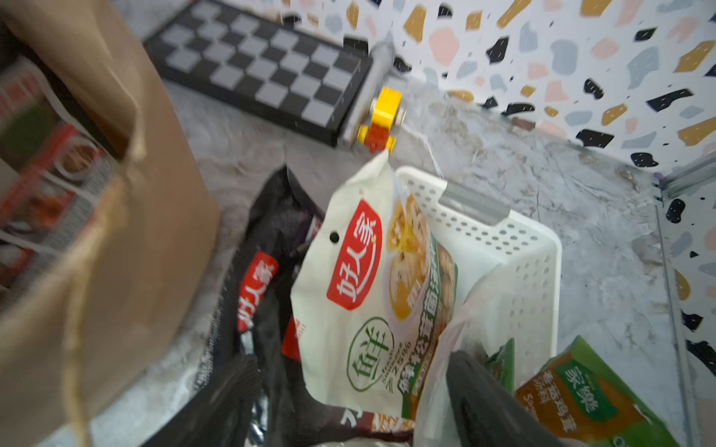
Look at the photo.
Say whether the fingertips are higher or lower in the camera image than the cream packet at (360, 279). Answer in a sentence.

In the camera image, the fingertips appear lower than the cream packet at (360, 279).

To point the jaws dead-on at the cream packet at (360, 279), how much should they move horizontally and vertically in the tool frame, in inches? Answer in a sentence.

The alignment correction needed for the cream packet at (360, 279) in the tool frame is 0.2 inches right and 1.1 inches down.

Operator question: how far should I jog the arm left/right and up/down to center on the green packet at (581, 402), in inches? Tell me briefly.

6.8 inches right and 4.4 inches down, roughly.

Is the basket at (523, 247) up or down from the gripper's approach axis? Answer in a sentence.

In the tool frame, pointing straight at the basket at (523, 247) requires the gripper to move down.

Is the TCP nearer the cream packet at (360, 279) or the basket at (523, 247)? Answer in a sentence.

It's the cream packet.

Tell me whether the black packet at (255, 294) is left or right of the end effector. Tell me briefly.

From what I can see, left.

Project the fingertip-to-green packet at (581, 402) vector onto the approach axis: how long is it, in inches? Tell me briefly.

2.1 inches.

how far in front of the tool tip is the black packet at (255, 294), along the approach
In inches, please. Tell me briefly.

2.4 inches ahead.

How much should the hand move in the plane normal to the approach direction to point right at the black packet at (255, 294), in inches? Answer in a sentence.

It's 2.5 inches left and 0.9 inches down in the gripper's frame.

